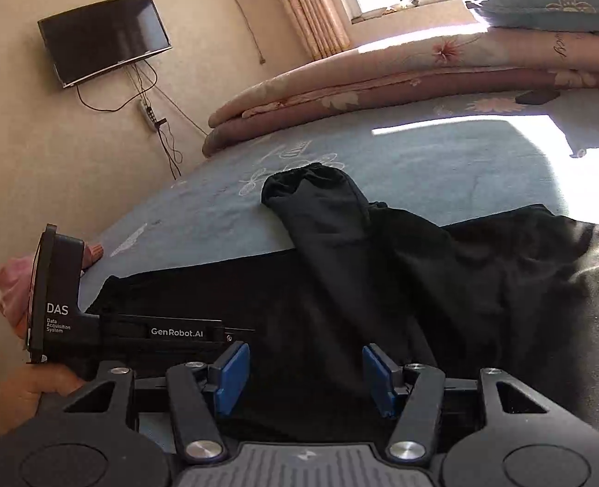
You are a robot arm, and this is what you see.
Q: Depth reading at pixel [149, 20] (meters)? Answer in JSON.
A: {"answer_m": 1.568}
Q: Estimate the extra distance from the camera to pixel [235, 131] compared with pixel [342, 332]. (in meters) Answer in JSON.
A: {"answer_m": 1.076}
Q: What depth would a depth sensor at the camera report for pixel [485, 208] (meters)? Answer in JSON.
A: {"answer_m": 0.349}
